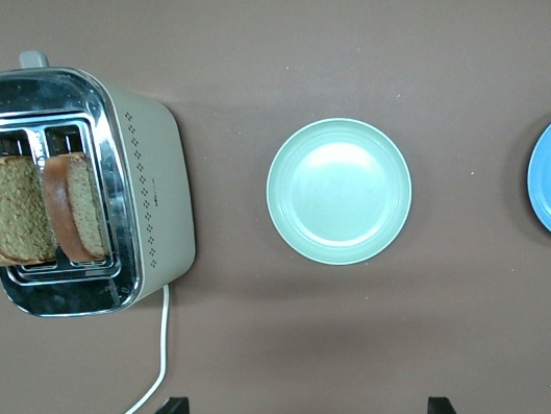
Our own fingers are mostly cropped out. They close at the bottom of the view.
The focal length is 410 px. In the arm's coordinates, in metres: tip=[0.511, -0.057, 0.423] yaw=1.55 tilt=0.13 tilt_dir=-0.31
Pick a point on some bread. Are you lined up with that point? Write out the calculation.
Bread: at (25, 233)
Spot straight below the gripper: (338, 234)
Gap right in the picture ≈ -0.309 m
Gap up in the picture ≈ 0.037 m
Picture right, in the arm's axes = (cos(yaw), sin(yaw)) = (cos(1.55), sin(1.55)) = (0.021, 1.000)
Picture up, in the arm's axes = (-sin(yaw), cos(yaw)) = (-1.000, 0.021)
Move = gap right × picture right + gap up × picture up = -0.309 × (0.021, 1.000) + 0.037 × (-1.000, 0.021) = (-0.043, -0.308) m
New position = tip + move = (0.511, -0.057) + (-0.043, -0.308) = (0.468, -0.365) m
Distance to move = √((-0.043)² + (-0.308)²) = 0.311 m
Lined up (within 0.02 m)? 0.311 ≥ 0.02, so no
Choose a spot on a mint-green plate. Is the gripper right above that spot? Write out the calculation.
Mint-green plate: at (337, 177)
Spot straight below the gripper: (338, 234)
Gap right in the picture ≈ -0.001 m
Gap up in the picture ≈ 0.080 m
Picture right, in the arm's axes = (cos(yaw), sin(yaw)) = (cos(1.55), sin(1.55)) = (0.021, 1.000)
Picture up, in the arm's axes = (-sin(yaw), cos(yaw)) = (-1.000, 0.021)
Move = gap right × picture right + gap up × picture up = -0.001 × (0.021, 1.000) + 0.080 × (-1.000, 0.021) = (-0.080, 0.001) m
New position = tip + move = (0.511, -0.057) + (-0.080, 0.001) = (0.431, -0.056) m
Distance to move = √((-0.080)² + 0.001²) = 0.080 m
Lined up (within 0.02 m)? 0.080 ≥ 0.02, so no
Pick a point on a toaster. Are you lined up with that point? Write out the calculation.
Toaster: at (55, 110)
Spot straight below the gripper: (338, 234)
Gap right in the picture ≈ -0.266 m
Gap up in the picture ≈ 0.154 m
Picture right, in the arm's axes = (cos(yaw), sin(yaw)) = (cos(1.55), sin(1.55)) = (0.021, 1.000)
Picture up, in the arm's axes = (-sin(yaw), cos(yaw)) = (-1.000, 0.021)
Move = gap right × picture right + gap up × picture up = -0.266 × (0.021, 1.000) + 0.154 × (-1.000, 0.021) = (-0.160, -0.263) m
New position = tip + move = (0.511, -0.057) + (-0.160, -0.263) = (0.351, -0.320) m
Distance to move = √((-0.160)² + (-0.263)²) = 0.308 m
Lined up (within 0.02 m)? 0.308 ≥ 0.02, so no
